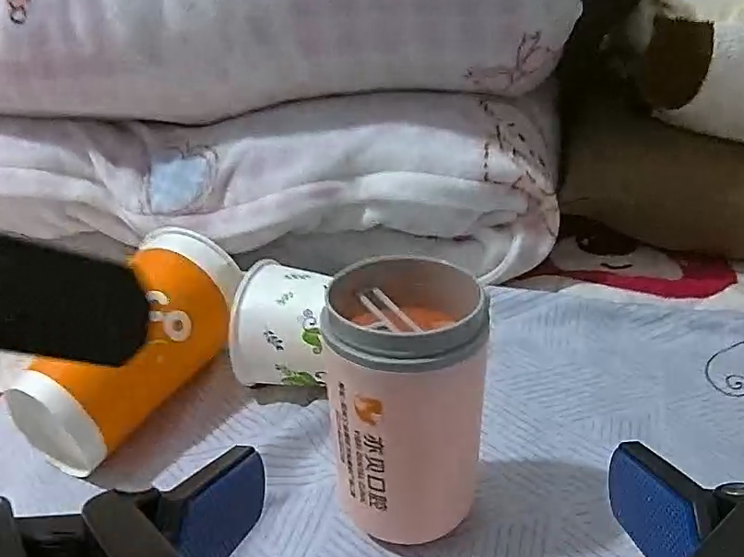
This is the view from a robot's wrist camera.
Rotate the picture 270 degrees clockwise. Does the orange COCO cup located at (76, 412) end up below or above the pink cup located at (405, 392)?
Below.
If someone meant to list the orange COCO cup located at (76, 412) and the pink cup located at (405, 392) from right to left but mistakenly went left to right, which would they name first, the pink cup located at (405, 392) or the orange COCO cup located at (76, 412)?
The orange COCO cup.
